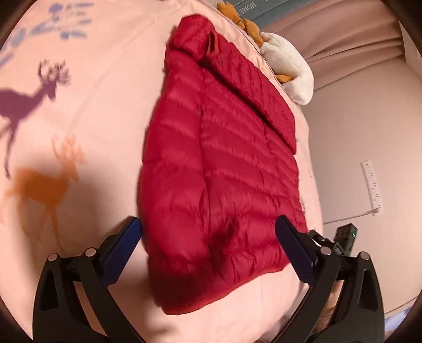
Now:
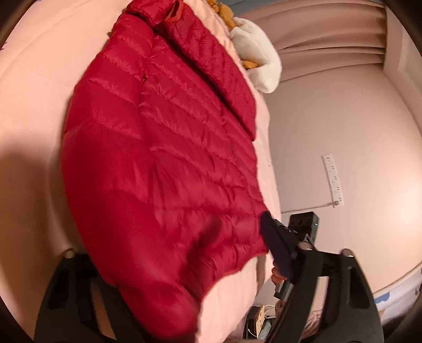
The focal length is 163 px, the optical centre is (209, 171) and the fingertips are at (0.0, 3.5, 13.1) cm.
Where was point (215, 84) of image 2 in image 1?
[256, 107]
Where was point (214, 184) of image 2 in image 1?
[262, 194]
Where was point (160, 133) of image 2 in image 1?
[217, 159]
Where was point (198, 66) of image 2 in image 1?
[241, 93]
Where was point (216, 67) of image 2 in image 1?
[256, 92]
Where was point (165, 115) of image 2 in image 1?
[222, 142]
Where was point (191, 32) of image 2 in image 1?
[230, 61]
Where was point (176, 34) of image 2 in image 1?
[219, 67]
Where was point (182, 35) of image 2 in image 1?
[223, 67]
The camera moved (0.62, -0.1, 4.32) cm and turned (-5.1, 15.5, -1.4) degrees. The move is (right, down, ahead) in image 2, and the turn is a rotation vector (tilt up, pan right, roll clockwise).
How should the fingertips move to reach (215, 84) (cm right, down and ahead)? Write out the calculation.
In image 1: (256, 107)
Lens distortion: too large to triangulate
Estimated depth: about 24.6 cm
Right of the camera: about 1.0 cm
Down from the camera: about -14.8 cm
From the fingertips = (right, down, depth) - fingertips = (1.0, -14.8, 24.6) - (0.0, 3.5, 13.1) = (1.0, -18.3, 11.5) cm
Between the fingers? no
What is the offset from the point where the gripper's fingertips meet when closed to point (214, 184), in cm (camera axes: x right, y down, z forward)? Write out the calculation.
In image 1: (262, 194)
Lens distortion: small
With the camera's turn undone = (262, 194) rotated by (5.1, -15.5, 1.4) degrees = (216, 179)
Parallax in y = 179 - 184 = -5 px, too small to triangulate
Estimated depth: about 14.9 cm
Right of the camera = (x - centre x) * depth / focal length = (214 - 209) * 14.9 / 163 = 0.5 cm
Down from the camera = (y - centre y) * depth / focal length = (184 - 171) * 14.9 / 163 = 1.2 cm
From the fingertips = (right, down, depth) - fingertips = (0.5, 1.2, 14.9) - (0.0, 3.5, 13.1) = (0.5, -2.3, 1.8) cm
Between the fingers? no
